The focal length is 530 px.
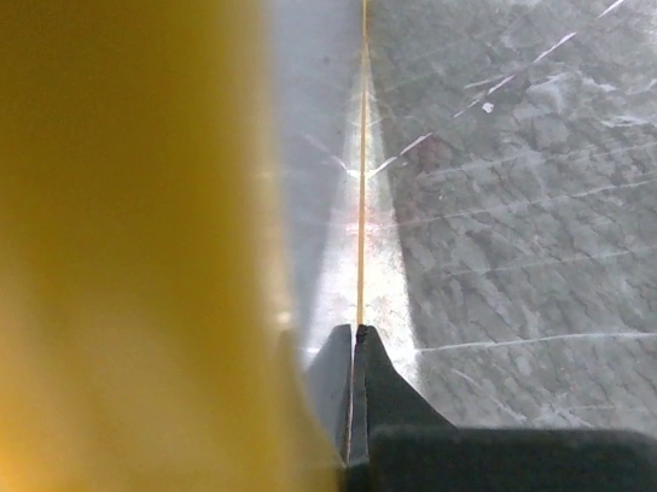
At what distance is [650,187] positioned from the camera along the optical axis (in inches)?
9.70

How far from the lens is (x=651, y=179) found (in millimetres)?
247

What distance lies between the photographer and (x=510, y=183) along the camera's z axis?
29.0 cm

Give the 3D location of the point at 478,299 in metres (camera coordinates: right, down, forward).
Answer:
(0.084, 0.030, 0.286)

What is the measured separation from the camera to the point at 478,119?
0.311 metres

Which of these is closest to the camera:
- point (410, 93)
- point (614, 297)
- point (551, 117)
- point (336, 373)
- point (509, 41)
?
point (336, 373)

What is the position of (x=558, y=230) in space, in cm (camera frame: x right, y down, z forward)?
(12.2, -0.8, 26.8)

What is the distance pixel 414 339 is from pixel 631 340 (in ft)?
0.377

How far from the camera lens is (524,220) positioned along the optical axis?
280 mm

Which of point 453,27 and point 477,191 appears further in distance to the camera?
point 453,27

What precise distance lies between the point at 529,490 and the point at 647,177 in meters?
0.266

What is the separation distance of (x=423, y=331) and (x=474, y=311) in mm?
33

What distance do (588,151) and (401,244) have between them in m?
0.118

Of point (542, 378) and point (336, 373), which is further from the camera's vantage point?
point (542, 378)

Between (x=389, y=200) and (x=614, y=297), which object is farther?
(x=389, y=200)

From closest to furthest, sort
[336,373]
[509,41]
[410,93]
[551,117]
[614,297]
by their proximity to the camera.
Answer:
[336,373]
[614,297]
[551,117]
[509,41]
[410,93]

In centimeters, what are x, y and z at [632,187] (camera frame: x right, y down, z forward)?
(15.2, -2.9, 25.1)

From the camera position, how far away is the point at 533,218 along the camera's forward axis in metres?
0.278

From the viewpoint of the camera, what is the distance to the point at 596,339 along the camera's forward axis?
0.246m

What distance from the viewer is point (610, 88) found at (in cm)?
26.9

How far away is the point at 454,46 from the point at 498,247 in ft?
0.455

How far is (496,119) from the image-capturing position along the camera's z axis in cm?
30.4

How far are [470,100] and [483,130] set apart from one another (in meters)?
0.024
